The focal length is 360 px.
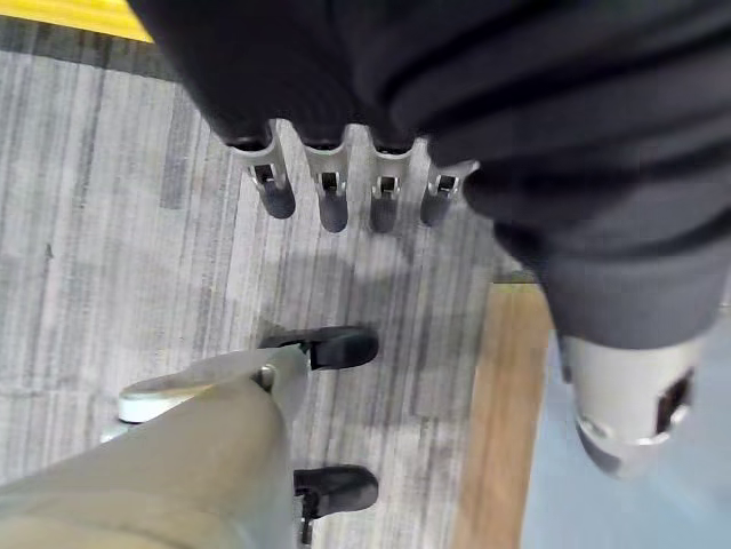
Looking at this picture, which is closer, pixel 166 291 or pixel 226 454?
pixel 226 454

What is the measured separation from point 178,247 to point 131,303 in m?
0.114

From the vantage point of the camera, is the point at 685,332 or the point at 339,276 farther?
the point at 339,276

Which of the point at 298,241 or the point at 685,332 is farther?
the point at 298,241

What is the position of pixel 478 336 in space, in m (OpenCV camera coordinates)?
(0.172, 0.070, 0.600)

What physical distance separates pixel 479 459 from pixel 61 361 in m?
0.688

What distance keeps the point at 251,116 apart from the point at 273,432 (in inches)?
6.51

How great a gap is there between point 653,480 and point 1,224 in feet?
2.884

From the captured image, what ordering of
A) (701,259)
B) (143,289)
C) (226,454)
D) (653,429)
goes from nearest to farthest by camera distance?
1. (701,259)
2. (653,429)
3. (226,454)
4. (143,289)

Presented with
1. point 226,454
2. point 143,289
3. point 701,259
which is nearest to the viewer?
point 701,259

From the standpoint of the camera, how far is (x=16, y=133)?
53.7 cm

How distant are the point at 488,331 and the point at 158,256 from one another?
0.542 metres

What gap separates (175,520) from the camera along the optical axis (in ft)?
0.352

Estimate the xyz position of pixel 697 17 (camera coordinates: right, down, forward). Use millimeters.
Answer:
(36, -31, 40)

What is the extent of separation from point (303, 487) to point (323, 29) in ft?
2.028

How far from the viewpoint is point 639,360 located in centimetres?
7.0

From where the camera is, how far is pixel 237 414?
19.5 cm

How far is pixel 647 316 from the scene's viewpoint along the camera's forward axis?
63 mm

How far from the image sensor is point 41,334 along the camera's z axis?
21.78 inches

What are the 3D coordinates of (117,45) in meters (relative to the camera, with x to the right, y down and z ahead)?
(-0.388, -0.376, 0.539)

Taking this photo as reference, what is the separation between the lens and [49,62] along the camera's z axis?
53.6 centimetres

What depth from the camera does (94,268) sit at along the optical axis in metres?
0.556

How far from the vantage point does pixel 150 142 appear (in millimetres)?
551
